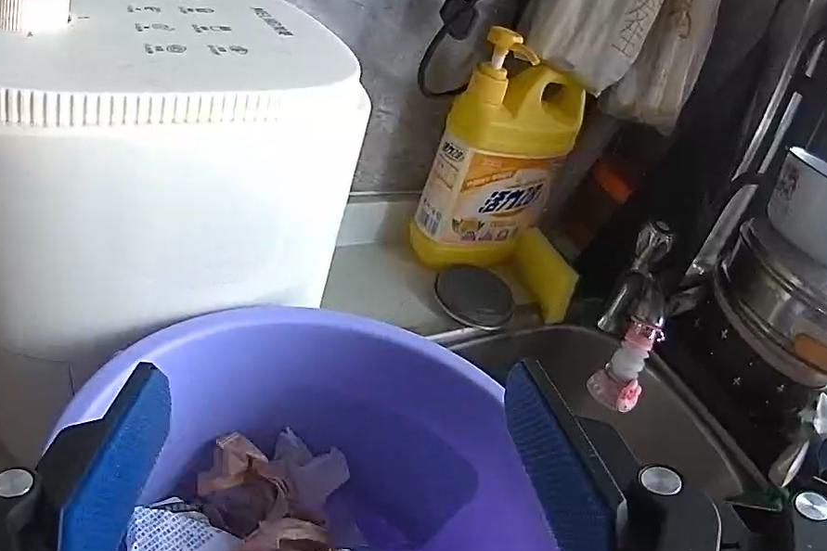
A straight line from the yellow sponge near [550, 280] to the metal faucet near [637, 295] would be 3.9 inches long.
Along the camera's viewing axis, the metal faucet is 18.0 inches out.
